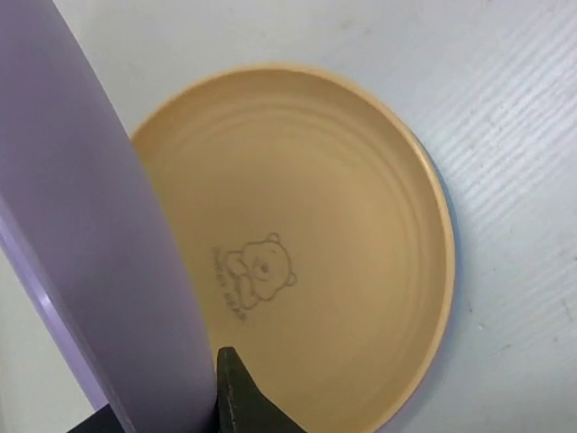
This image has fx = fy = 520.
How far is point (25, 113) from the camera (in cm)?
7.2
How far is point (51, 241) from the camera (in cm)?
7.3
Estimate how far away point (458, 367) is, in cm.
24.4
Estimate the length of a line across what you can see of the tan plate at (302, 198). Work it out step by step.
Real size ≈ 17.3 cm
Edge pixels: (250, 69), (385, 420)
Size in the image = √((385 - 250)² + (420 - 69)²) = 376 px
